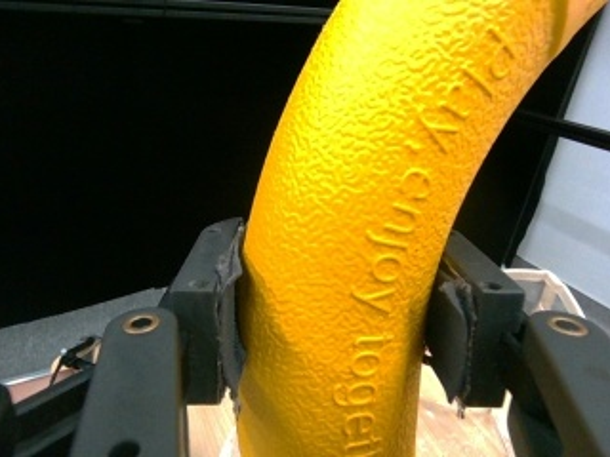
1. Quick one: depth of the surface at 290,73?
~118.6 cm
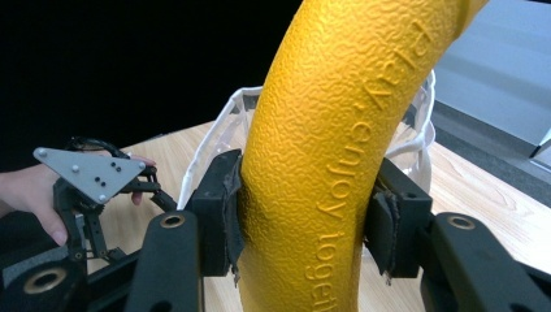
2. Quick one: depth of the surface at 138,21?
~101.5 cm
